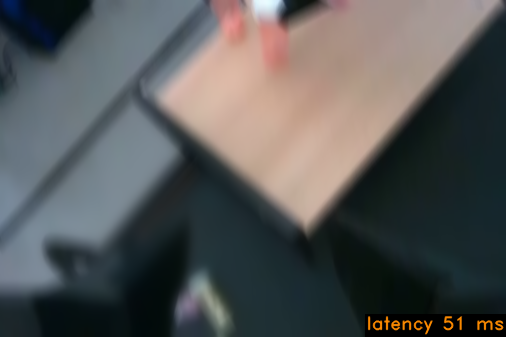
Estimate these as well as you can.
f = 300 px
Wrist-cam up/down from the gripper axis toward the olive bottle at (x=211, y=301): Down
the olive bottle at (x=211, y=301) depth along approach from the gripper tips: 7 inches
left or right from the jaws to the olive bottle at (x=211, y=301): Left
